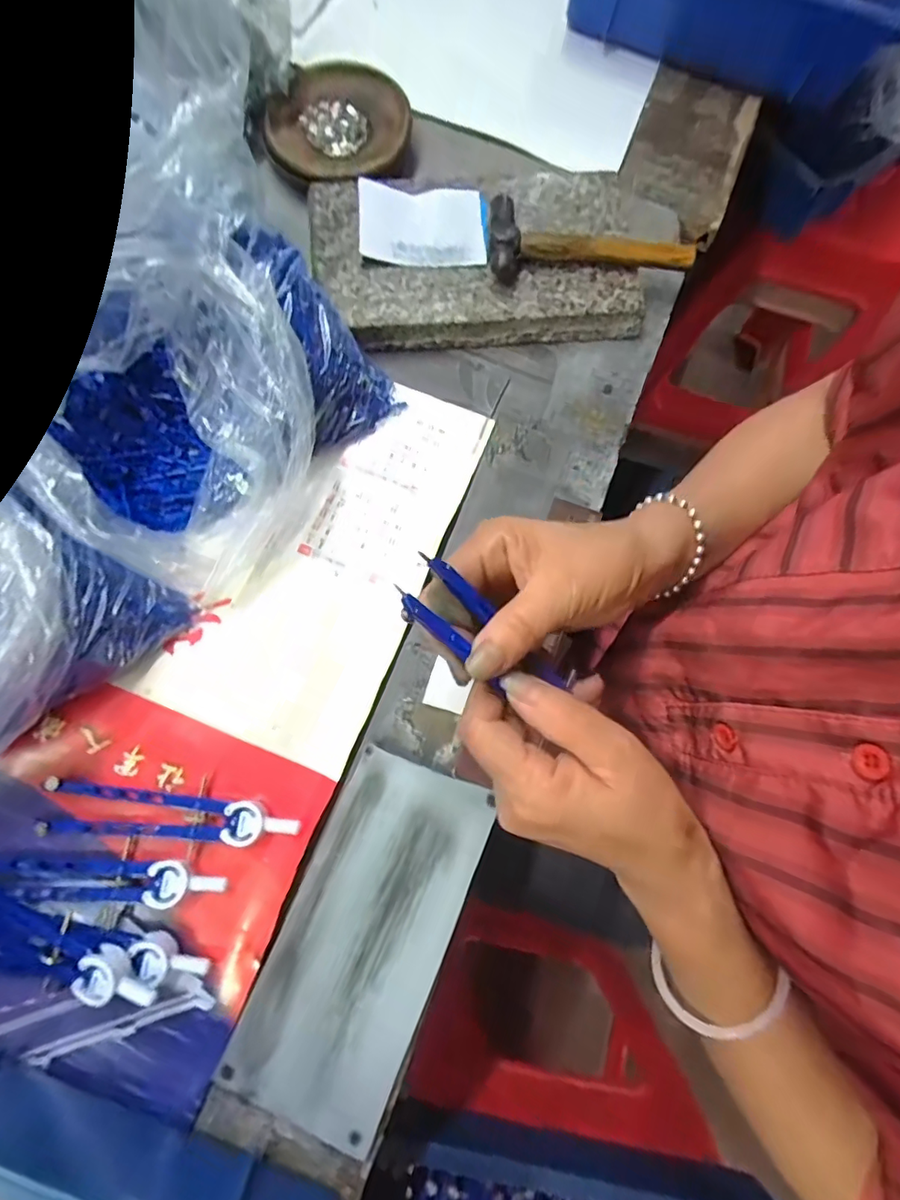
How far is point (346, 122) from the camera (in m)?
0.396
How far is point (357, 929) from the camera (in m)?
0.295
